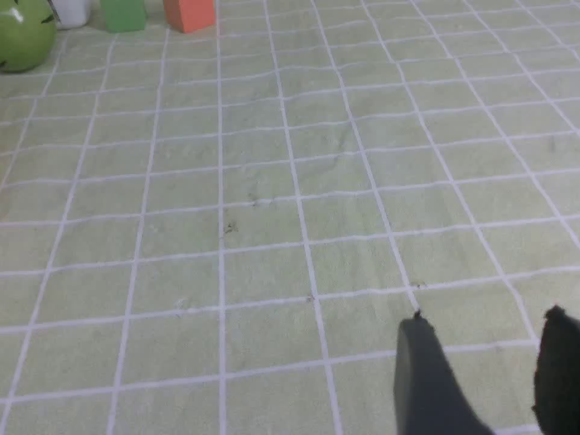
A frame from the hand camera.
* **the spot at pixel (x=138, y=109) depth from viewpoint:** 42.7 centimeters
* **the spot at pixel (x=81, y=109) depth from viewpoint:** 43.1 centimeters
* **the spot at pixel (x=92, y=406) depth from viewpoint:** 24.6 centimeters
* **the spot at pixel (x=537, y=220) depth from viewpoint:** 32.0 centimeters
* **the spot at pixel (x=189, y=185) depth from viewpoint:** 35.7 centimeters
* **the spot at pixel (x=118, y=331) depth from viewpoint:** 27.6 centimeters
